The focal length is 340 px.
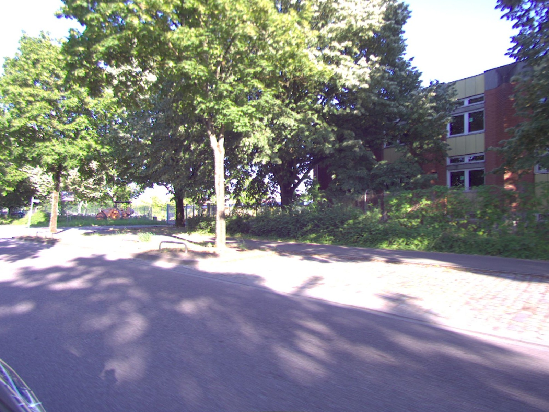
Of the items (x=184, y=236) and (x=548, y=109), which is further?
(x=184, y=236)

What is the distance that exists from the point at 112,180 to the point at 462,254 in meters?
27.2

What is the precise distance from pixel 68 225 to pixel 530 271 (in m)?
38.1

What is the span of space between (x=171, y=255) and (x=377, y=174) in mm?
12036

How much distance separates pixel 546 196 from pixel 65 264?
1497cm

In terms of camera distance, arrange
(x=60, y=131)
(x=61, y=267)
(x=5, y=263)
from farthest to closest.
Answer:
1. (x=60, y=131)
2. (x=5, y=263)
3. (x=61, y=267)

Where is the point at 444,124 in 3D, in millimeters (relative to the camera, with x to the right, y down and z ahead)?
(8242, -3828, 16506)

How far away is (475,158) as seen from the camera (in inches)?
930

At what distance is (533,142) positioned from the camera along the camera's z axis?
1151 centimetres

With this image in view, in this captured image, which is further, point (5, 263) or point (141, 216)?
point (141, 216)

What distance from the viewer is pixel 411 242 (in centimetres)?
1223

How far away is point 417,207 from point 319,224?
4204 millimetres

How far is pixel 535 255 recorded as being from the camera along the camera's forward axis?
9.77 metres

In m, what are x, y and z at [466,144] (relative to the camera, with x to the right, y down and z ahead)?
(12.32, -3.85, 21.80)

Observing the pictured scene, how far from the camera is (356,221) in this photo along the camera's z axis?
14.1 meters

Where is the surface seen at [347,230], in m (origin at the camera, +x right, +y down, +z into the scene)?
(2.96, 0.97, 13.88)

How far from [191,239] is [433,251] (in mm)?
11588

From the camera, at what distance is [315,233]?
15311 mm

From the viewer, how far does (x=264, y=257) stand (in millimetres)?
11103

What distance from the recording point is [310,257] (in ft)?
36.7

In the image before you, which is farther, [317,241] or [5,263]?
[317,241]

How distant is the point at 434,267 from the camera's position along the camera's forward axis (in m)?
8.80

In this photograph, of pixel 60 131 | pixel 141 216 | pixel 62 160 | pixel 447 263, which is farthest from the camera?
pixel 141 216
